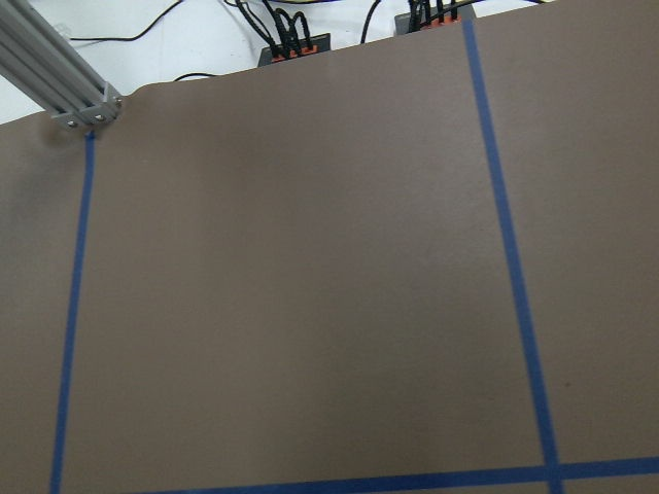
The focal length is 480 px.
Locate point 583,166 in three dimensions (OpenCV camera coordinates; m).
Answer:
(0.210, -0.066, 0.392)

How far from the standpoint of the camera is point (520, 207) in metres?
0.392

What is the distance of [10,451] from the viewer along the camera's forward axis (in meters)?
0.415

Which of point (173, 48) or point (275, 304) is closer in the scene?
point (275, 304)

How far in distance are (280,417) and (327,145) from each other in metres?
0.245

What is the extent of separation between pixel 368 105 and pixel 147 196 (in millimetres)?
234

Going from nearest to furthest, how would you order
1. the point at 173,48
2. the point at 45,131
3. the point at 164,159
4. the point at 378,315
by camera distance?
the point at 378,315
the point at 164,159
the point at 45,131
the point at 173,48

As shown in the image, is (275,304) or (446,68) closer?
(275,304)

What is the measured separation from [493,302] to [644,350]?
10.7 cm

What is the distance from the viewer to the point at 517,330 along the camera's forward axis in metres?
0.362

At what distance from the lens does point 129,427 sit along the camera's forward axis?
1.314 ft

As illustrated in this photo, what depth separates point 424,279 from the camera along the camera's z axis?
39.0 centimetres

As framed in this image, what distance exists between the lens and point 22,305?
462 mm

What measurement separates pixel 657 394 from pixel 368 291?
218 mm

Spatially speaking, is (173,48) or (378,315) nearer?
(378,315)

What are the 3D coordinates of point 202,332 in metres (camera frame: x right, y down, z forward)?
(-0.111, 0.076, 0.414)

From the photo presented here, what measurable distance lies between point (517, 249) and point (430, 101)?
16.0cm

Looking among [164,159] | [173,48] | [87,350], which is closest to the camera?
[87,350]

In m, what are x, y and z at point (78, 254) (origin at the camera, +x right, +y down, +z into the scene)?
(-0.247, 0.009, 0.468)

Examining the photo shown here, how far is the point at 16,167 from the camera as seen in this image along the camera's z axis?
0.521m

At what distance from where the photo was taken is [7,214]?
0.503 metres

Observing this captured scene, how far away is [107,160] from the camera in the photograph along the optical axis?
1.633ft

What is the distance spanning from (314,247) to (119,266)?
191mm
